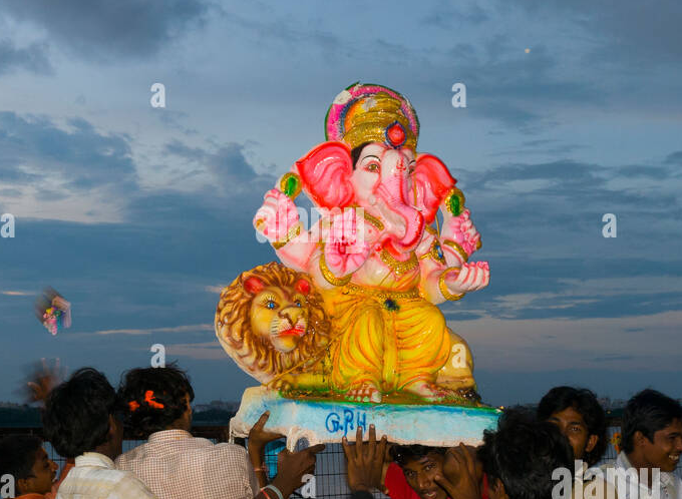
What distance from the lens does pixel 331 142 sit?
416cm

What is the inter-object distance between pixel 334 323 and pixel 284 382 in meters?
0.33

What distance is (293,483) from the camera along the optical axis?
3.23m

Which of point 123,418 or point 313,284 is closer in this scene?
point 123,418

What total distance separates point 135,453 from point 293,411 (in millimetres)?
618

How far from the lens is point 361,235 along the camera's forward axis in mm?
4000

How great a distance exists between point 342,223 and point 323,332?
0.47 metres

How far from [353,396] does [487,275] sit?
3.31 ft

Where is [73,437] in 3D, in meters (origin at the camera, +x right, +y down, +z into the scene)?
(-0.88, 0.62, 3.06)

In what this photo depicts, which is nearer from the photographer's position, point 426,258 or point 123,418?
point 123,418

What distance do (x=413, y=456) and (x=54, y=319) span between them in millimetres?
1948

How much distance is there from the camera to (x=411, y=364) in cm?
386

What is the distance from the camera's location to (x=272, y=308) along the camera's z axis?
12.3 feet

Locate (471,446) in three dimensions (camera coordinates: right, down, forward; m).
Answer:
(0.48, 0.72, 3.46)

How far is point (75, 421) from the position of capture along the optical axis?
3061mm

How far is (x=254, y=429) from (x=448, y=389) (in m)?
0.81

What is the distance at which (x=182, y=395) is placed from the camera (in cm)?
325

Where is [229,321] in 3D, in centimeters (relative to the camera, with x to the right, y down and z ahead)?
(-45, 29, 378)

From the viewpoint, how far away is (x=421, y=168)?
4248 mm

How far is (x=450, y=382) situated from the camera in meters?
3.89
